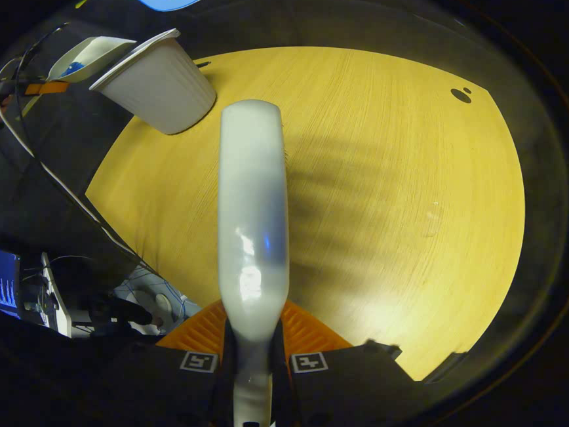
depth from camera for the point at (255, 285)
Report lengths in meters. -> The camera sees the point at (255, 285) at a depth of 0.093 m.
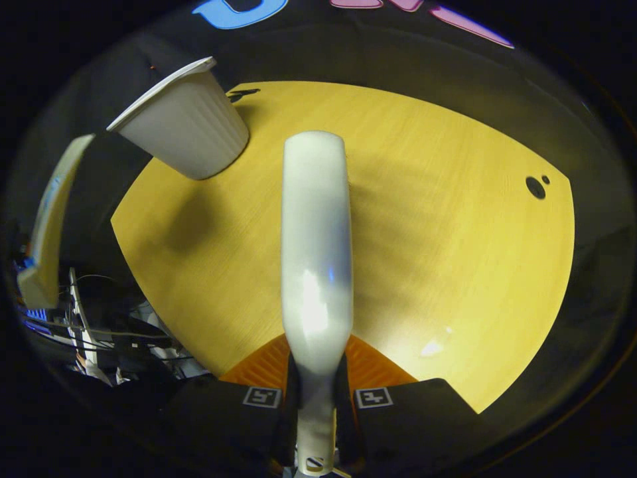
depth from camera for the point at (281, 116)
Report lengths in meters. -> The camera sees the point at (281, 116) at a depth of 0.383 m.
